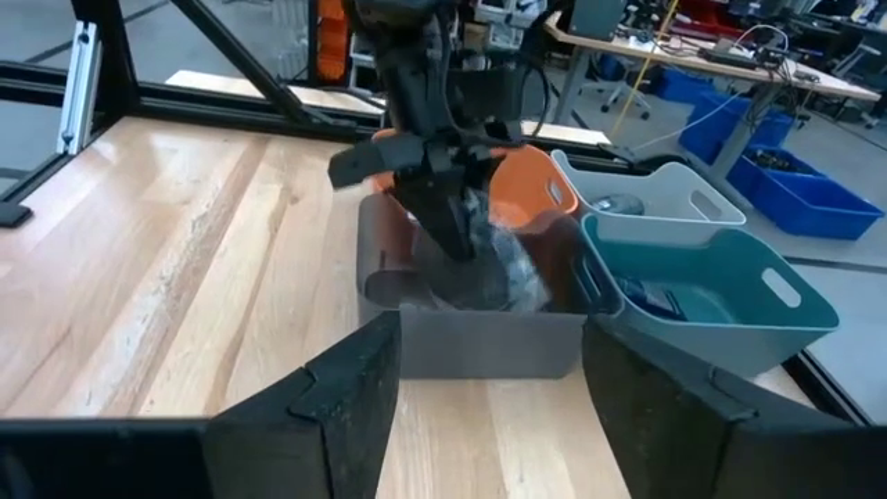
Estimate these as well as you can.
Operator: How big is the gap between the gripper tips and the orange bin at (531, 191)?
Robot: 0.437 metres
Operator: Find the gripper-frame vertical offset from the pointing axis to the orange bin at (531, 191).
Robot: down by 0.064 metres
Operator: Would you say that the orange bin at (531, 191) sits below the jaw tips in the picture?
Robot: no
